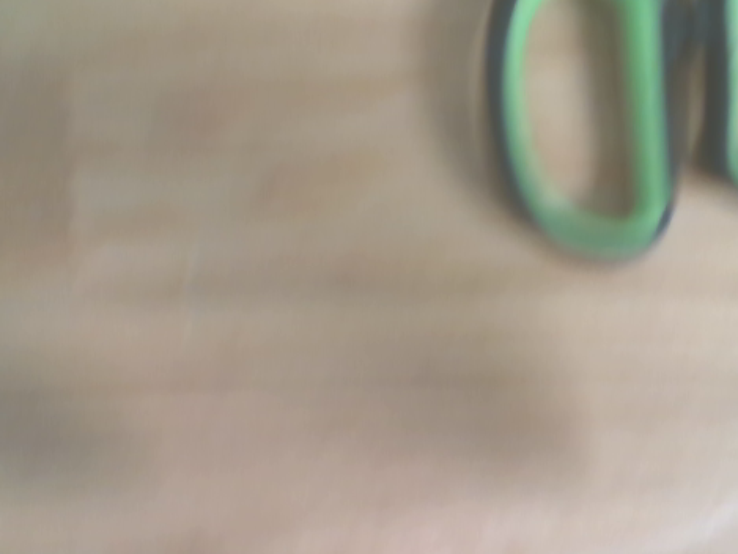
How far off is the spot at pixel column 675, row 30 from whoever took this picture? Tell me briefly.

I'd say 18.9 centimetres.

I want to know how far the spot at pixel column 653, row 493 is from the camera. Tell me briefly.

19.4 centimetres or so.

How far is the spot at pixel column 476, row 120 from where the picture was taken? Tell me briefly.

The depth is 19.2 centimetres.

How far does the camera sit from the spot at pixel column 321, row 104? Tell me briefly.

19.1 centimetres from the camera.

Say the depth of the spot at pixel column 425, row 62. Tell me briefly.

Estimated at 19.1 centimetres.

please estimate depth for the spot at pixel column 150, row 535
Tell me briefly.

19.3 centimetres, roughly.

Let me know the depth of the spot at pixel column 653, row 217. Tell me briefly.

It's about 18.9 centimetres away.

